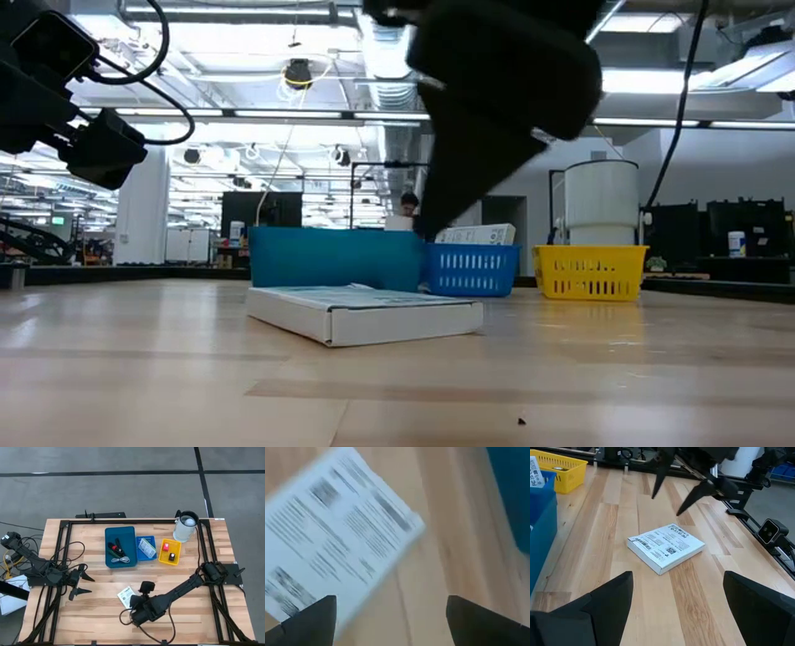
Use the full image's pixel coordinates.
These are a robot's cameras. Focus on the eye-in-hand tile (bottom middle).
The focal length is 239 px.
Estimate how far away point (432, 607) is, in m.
0.186
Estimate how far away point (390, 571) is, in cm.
17.5
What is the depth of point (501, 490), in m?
0.237
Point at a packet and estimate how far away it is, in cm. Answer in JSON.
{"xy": [314, 533], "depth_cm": 13.9}
